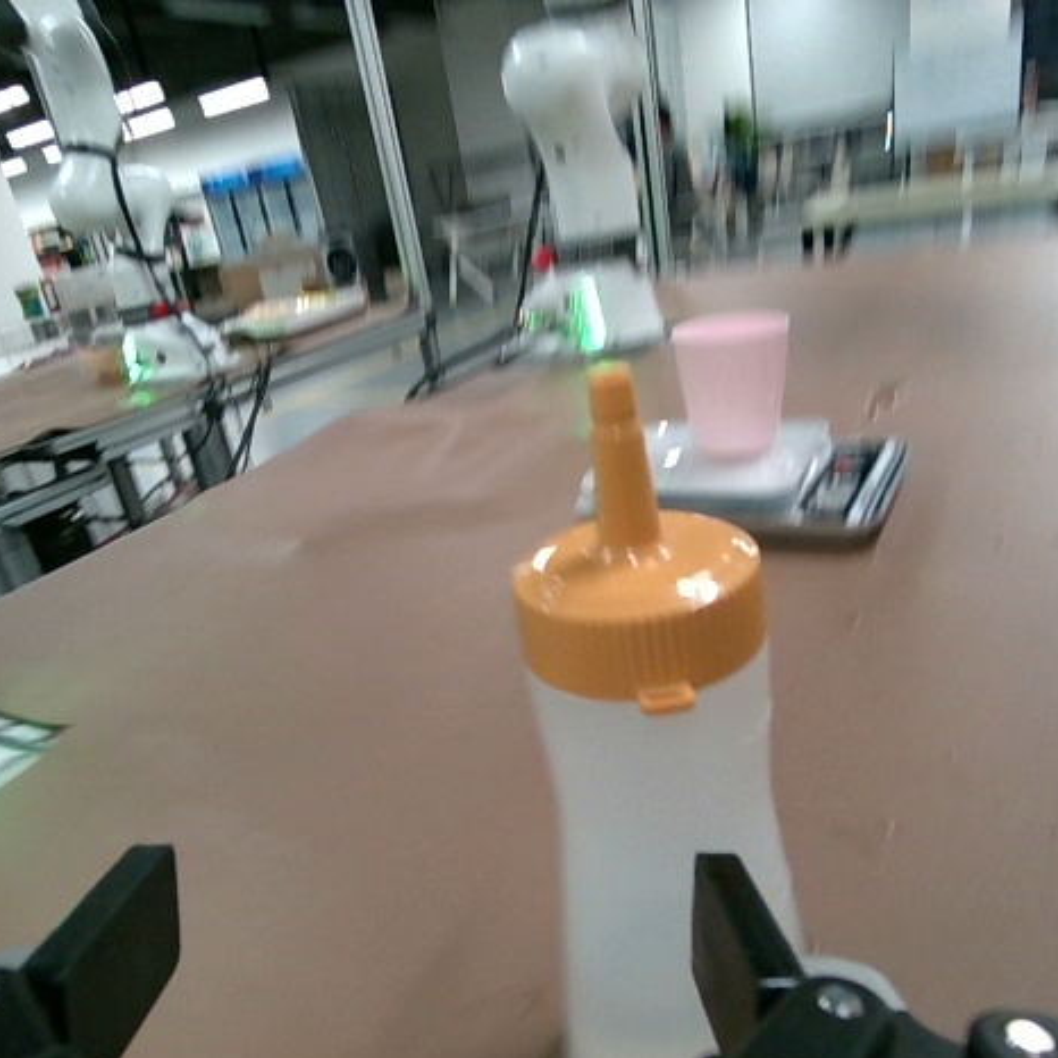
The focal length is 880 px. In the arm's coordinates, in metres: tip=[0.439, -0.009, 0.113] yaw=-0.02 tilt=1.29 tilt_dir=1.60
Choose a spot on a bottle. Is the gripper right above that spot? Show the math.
Bottle: at (657, 770)
Where the gripper would land: below the image
Gap right in the image: about 0.044 m
Gap up in the image: about 0.020 m
Image right, in the arm's axes = (cos(yaw), sin(yaw)) = (cos(-0.02), sin(-0.02)) = (1.000, -0.020)
Image up, in the arm's axes = (-sin(yaw), cos(yaw)) = (0.020, 1.000)
Move = gap right * image right + gap up * image up = 0.044 * (1.000, -0.020) + 0.020 * (0.020, 1.000) = (0.044, 0.019) m
Goal = tip + move = (0.439, -0.009) + (0.044, 0.019) = (0.483, 0.010) m
Distance to move = sqrt(0.044^2 + 0.019^2) = 0.048 m
Lined up (within 0.02 m)? 0.048 >= 0.02, so no
